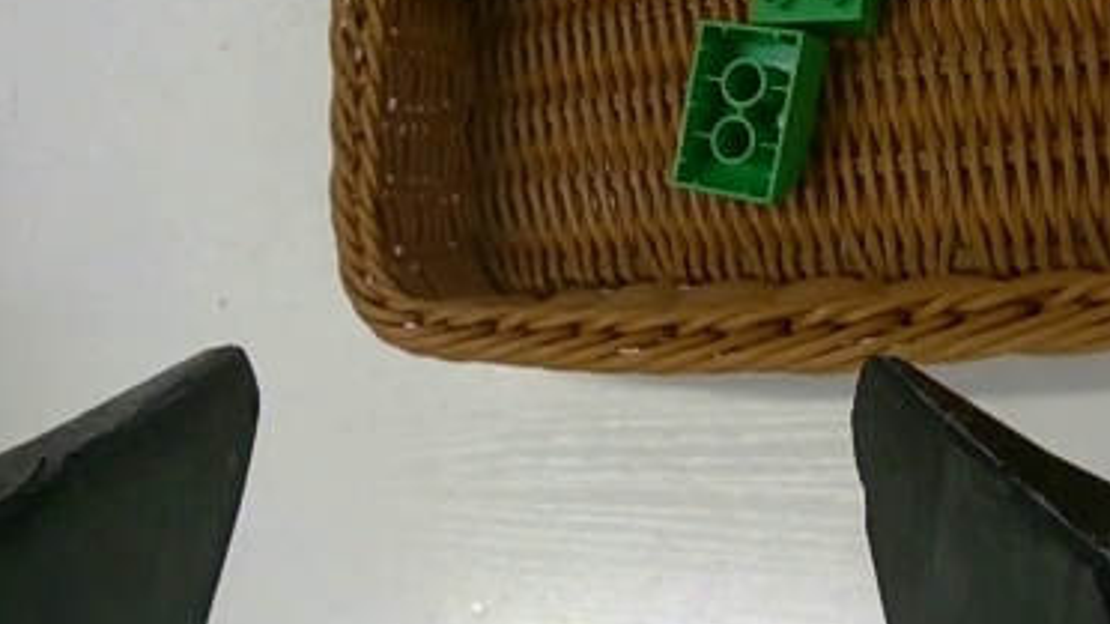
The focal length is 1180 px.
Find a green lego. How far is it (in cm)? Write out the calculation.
Position in the image: (756, 76)
Endpoints: (732, 198), (766, 28)
Size in pixels = sqrt((766 - 732)**2 + (198 - 28)**2) = 173 px
True size ~ 4.9 cm
Distance = focal length * true size / size in pixels = 1180 * 4.9 / 173 = 33.4 cm
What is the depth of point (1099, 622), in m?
0.076
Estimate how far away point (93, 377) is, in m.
0.479
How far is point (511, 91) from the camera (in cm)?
38.6
